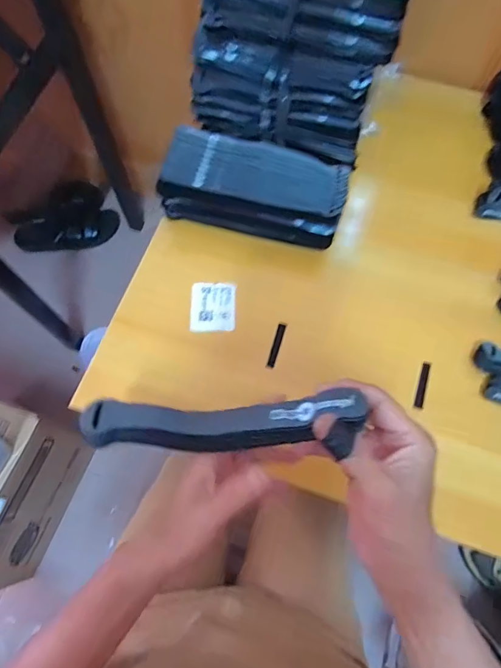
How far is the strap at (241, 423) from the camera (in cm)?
28.1
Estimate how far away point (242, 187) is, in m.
0.455
